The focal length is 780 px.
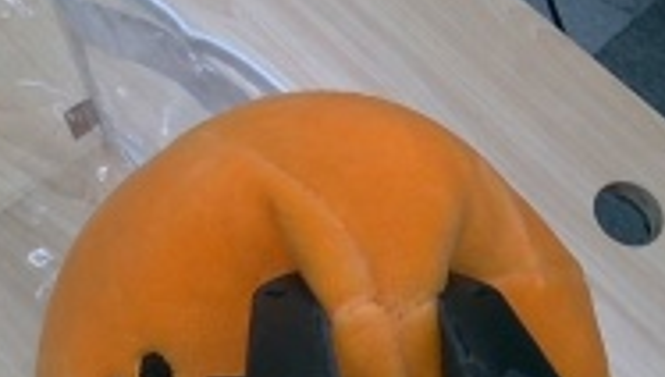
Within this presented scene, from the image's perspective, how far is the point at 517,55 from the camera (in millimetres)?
594

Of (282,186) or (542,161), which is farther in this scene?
(542,161)

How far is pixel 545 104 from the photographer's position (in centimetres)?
57.5

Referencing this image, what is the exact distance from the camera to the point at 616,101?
0.587 metres

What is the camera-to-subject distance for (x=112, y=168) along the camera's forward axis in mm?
502

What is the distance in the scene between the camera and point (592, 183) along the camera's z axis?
21.61 inches

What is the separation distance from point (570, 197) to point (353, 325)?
48.1 cm

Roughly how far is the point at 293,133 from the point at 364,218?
2.6 cm

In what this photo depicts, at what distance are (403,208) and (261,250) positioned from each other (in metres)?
0.020

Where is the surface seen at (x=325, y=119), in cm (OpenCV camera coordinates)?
(-0.1, -1.1, 12.6)

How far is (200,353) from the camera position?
110 mm

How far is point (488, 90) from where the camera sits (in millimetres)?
574

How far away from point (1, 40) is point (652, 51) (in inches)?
50.54

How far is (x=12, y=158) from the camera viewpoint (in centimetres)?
49.5

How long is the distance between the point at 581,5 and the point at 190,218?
1.547 meters

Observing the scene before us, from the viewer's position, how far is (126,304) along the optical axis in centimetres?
11.9

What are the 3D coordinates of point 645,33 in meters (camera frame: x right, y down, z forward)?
(0.592, -0.289, 1.526)

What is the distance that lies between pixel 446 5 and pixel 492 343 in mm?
550

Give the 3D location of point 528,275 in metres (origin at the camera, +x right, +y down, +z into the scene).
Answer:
(0.031, 0.014, 0.122)
